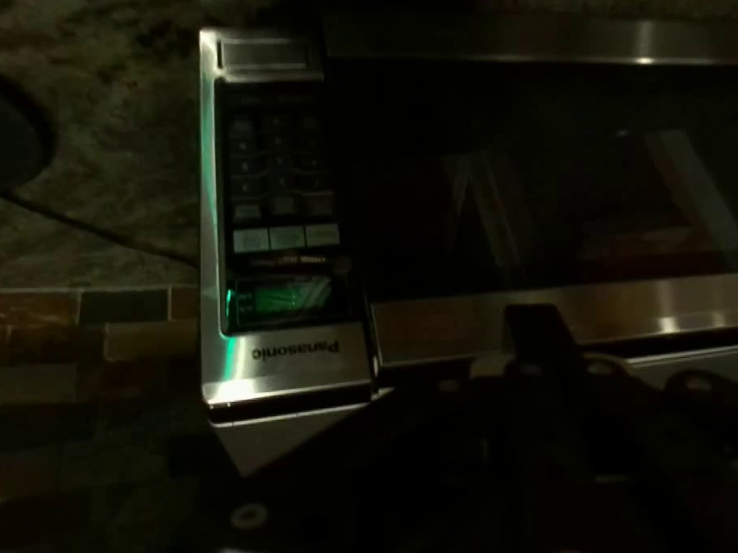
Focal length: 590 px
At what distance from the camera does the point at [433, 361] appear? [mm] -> 317 mm
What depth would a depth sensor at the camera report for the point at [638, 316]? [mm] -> 341 mm
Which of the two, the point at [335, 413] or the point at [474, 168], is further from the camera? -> The point at [474, 168]
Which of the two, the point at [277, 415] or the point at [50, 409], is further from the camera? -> The point at [50, 409]
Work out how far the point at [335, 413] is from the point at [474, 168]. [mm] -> 189 mm
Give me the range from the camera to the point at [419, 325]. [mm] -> 326 mm
